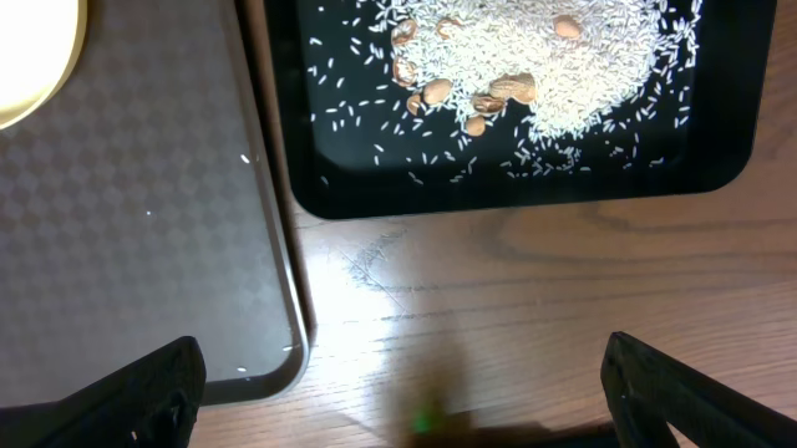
does the gripper need to shift left to line up with the black tray near column 704, row 148 No
Forward distance along the tool axis, fingertips to the black tray near column 704, row 148? 7.5 inches
Along the gripper frame's vertical axis, how far is the black tray near column 704, row 148 from where the gripper points? 0.2 inches up
